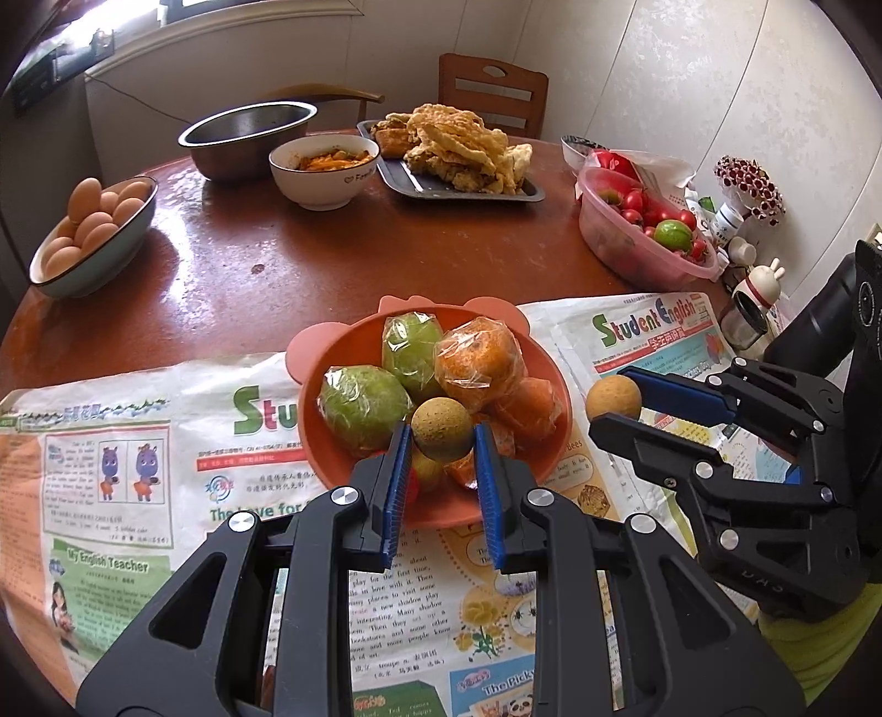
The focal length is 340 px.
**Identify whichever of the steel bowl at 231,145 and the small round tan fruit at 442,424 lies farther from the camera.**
the steel bowl

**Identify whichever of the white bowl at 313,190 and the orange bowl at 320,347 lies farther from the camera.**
the white bowl

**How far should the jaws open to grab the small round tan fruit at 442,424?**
2.0 cm

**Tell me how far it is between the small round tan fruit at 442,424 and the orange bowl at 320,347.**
10.3 cm

